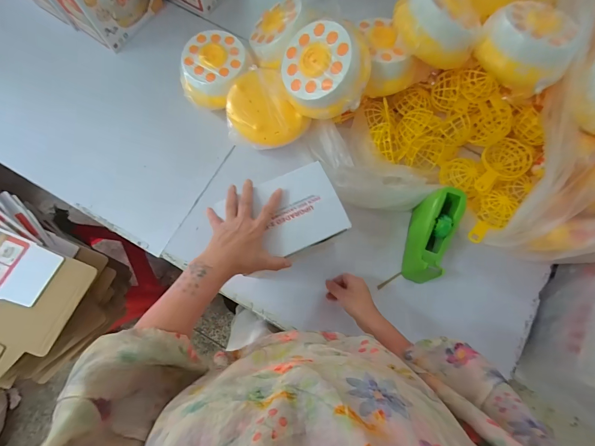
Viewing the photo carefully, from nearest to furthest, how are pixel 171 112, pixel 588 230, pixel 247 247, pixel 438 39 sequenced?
pixel 247 247 < pixel 438 39 < pixel 588 230 < pixel 171 112

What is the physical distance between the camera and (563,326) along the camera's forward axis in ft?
2.17

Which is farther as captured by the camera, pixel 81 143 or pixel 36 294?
pixel 81 143

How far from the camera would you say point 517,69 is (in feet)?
1.82

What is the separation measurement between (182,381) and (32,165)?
2.741 ft

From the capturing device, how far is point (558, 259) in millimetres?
643

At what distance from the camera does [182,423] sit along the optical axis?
0.24 meters

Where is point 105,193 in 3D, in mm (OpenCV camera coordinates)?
(-628, -97, 972)

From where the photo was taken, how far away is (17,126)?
789 mm

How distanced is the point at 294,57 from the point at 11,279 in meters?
0.75

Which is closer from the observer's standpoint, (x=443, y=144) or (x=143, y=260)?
(x=443, y=144)

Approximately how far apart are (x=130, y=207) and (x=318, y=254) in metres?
0.75

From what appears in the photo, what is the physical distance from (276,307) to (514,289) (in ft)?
1.76

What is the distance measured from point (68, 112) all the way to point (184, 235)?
56.2 centimetres

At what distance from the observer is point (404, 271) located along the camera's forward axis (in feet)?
2.19

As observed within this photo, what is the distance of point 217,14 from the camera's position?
0.78 m

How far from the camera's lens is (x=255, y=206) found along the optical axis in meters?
0.49

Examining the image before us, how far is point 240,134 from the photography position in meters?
0.62

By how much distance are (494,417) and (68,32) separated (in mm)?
1208

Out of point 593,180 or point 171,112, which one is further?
point 171,112

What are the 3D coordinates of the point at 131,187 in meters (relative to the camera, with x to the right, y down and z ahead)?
(-0.577, -0.122, 1.032)

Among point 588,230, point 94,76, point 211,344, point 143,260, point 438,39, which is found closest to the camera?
point 438,39

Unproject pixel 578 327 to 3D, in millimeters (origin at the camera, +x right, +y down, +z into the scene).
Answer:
(590, 220, 622)
